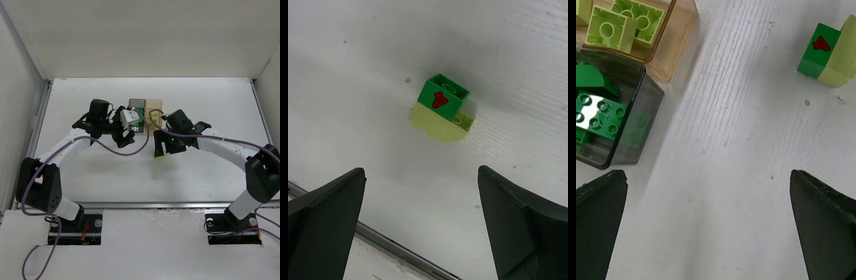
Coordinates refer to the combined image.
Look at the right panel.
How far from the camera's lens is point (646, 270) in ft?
0.897

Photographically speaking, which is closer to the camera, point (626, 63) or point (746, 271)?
point (626, 63)

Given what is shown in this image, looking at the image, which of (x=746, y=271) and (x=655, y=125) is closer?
(x=746, y=271)

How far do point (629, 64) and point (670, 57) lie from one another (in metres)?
0.065

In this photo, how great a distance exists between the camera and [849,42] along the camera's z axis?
239mm

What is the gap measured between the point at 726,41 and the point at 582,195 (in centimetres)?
21.3

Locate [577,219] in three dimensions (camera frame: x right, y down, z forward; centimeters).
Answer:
(-4.4, 2.5, 9.9)

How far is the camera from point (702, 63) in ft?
0.939

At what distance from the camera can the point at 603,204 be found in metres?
0.121

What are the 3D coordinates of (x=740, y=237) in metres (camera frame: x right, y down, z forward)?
(0.020, 0.082, 0.266)

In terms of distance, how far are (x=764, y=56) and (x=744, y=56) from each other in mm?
18

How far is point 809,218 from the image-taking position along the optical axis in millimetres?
118

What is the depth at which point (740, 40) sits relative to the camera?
11.18 inches

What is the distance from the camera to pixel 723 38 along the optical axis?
0.286 m

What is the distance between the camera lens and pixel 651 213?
0.911 feet

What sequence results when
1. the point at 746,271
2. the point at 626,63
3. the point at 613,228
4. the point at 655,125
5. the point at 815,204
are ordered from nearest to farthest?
the point at 815,204, the point at 613,228, the point at 626,63, the point at 746,271, the point at 655,125

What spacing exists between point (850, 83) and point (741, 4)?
0.390 feet
